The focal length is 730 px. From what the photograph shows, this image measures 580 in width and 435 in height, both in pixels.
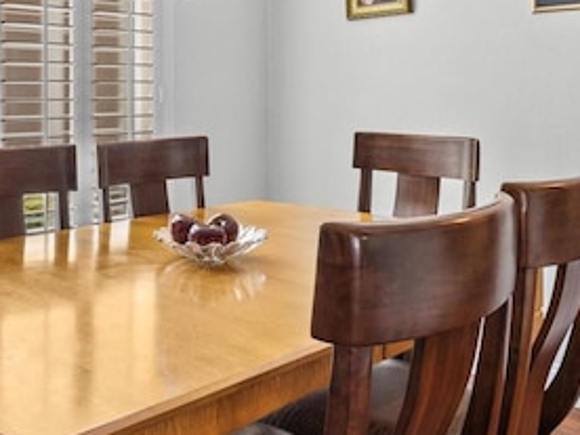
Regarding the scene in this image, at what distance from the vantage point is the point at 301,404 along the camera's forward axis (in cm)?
186

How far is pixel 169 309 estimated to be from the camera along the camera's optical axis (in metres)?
1.44

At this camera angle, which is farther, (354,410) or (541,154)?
(541,154)

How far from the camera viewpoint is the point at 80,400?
3.39 feet

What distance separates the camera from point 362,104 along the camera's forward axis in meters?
3.65

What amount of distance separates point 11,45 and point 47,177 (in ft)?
2.71

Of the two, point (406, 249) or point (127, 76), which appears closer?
point (406, 249)

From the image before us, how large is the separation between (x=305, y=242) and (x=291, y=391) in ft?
2.62

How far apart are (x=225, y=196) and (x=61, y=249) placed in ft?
6.43

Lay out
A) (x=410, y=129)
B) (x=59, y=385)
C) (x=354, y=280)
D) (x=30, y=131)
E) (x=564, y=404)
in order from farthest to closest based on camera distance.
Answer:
(x=410, y=129), (x=30, y=131), (x=564, y=404), (x=59, y=385), (x=354, y=280)

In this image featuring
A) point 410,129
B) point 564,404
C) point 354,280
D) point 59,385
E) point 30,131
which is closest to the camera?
point 354,280

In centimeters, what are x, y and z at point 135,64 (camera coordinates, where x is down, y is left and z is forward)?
(-69, 69, 319)

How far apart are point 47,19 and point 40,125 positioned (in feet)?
1.40

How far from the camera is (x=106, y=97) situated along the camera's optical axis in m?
3.08

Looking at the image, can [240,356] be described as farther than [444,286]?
Yes

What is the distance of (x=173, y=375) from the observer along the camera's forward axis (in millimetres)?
1143

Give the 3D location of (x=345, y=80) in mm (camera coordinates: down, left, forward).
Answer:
(-682, -270, 3701)

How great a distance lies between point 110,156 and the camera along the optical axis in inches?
92.2

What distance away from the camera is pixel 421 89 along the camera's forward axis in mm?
3451

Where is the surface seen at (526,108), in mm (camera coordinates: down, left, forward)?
(-457, -933, 3170)

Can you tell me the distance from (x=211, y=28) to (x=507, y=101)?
139 cm

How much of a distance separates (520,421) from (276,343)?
1.56 feet

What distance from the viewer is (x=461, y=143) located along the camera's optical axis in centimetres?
243
